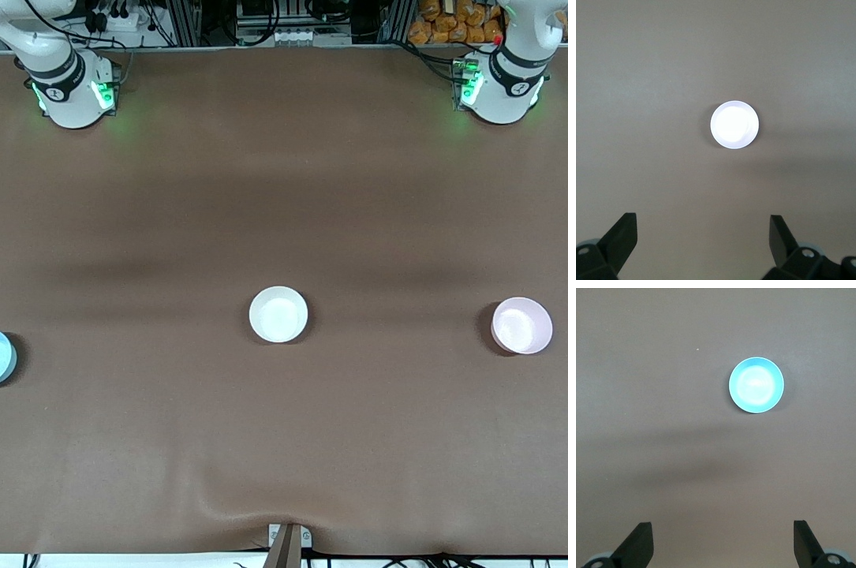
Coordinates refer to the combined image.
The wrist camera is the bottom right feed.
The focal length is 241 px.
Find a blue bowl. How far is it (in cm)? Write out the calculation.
Pixel: (757, 384)
Edges: (756, 356), (756, 413)
Size in the image = 413 - 356 = 57 px
Real size ~ 12.7 cm
Distance from the camera = focal length * real size / size in the image = 241 * 12.7 / 57 = 53.7 cm
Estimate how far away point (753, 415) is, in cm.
57.9
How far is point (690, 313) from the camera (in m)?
0.539
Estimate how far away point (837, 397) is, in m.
0.567
